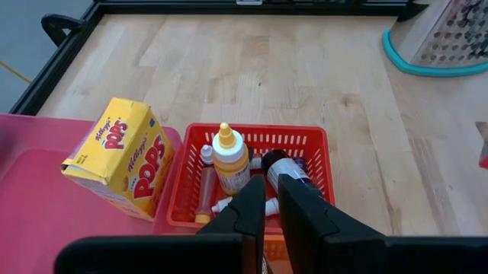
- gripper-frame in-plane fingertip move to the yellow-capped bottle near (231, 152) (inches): left by 0.9, then down by 1.0
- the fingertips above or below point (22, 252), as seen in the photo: above
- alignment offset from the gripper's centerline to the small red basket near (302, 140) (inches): right by 2.1, then down by 1.6
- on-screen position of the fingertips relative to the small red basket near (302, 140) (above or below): below
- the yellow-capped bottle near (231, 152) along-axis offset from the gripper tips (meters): 0.096
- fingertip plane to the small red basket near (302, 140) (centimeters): 16.7
